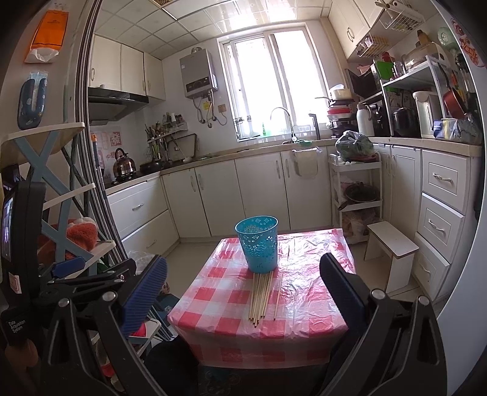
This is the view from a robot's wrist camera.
Estimate the camera's range to the red-and-white checked plastic cloth. (Unit: inches) Round it. Around 17 in.
So how long's the basket at x=261, y=259? (Unit: inches) Round it. Around 8 in.
Planning a pinch grasp on the basket at x=261, y=259: how wide is it? (Unit: inches) Round it. Around 4 in.
